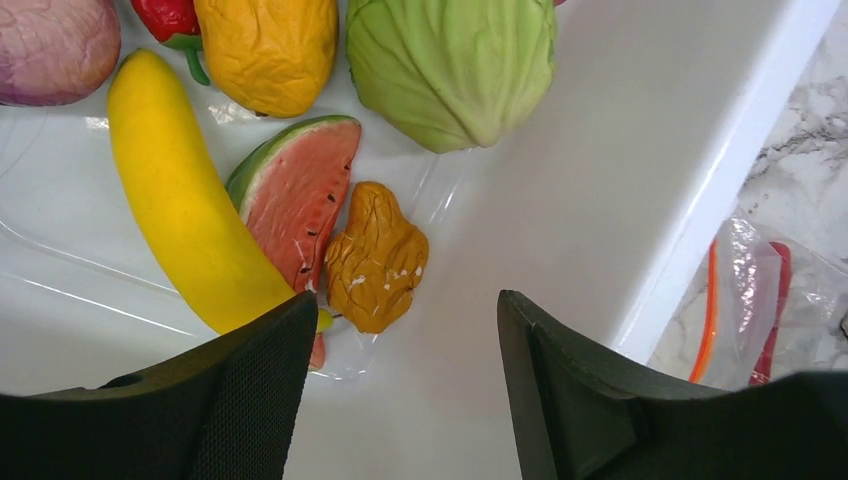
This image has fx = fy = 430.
### Would a move to the left bring the gripper in line with the watermelon slice near (290,180)? (Y/N)
Y

### How far is it, along the gripper's heading, from the fingertips to the watermelon slice near (290,180) (centimetres)? Number only.
8.1

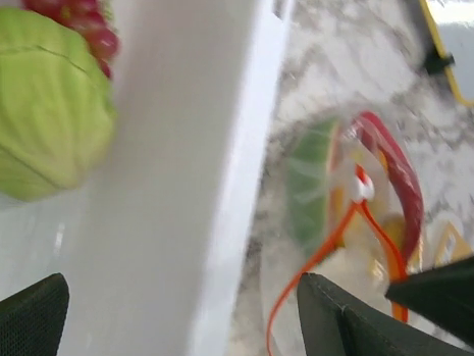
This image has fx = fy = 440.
### Would a move to the left bring the gripper in line with the green cabbage? (Y/N)
Y

### How far is it, along the gripper's heading, from the fingertips to the green cabbage (centimetres)? Number only.
8.6

